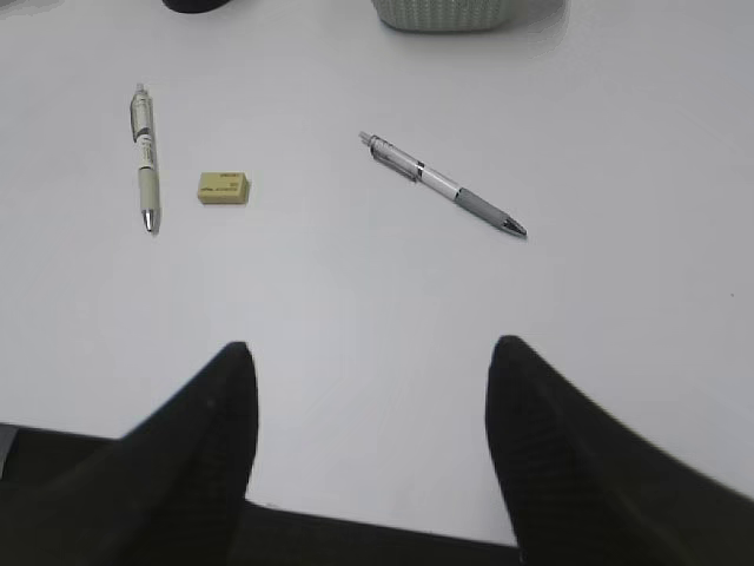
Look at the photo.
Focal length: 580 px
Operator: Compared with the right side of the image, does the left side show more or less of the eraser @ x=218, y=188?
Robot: More
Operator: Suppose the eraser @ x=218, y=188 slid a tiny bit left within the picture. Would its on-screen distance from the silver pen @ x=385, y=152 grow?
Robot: Yes
